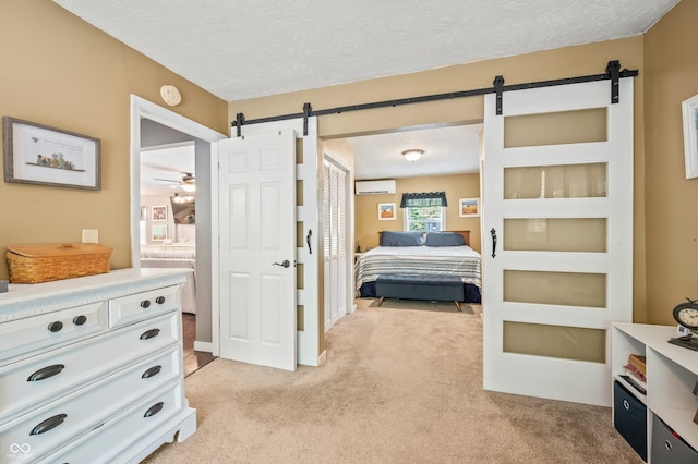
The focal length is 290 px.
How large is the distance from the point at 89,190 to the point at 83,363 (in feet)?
3.30

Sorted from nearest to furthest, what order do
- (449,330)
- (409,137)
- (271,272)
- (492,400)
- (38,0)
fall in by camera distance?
(38,0) → (492,400) → (271,272) → (449,330) → (409,137)

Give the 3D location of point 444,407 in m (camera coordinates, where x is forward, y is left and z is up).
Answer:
(1.96, -0.65, -1.19)

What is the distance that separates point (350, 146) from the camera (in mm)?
4305

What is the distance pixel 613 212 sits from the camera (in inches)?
75.9

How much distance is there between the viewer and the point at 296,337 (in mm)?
2523

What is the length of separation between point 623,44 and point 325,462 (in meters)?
3.13

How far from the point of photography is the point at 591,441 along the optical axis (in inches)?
64.2

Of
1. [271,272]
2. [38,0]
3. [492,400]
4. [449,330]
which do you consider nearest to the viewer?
[38,0]

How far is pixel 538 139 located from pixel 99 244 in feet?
9.75

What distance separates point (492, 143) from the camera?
213cm

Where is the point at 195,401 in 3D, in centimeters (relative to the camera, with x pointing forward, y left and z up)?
(203, 108, -119)

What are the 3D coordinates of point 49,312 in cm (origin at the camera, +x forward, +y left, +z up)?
(112, 116, -31)

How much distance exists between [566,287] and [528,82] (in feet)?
4.87

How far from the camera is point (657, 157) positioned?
178 centimetres

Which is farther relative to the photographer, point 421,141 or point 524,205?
point 421,141

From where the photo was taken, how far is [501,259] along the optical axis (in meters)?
2.13

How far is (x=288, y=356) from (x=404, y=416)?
1079 mm

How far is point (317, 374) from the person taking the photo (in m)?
2.43

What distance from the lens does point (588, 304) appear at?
6.60 ft

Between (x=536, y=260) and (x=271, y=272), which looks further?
(x=271, y=272)

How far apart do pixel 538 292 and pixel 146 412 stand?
100 inches

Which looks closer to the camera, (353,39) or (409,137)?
(353,39)
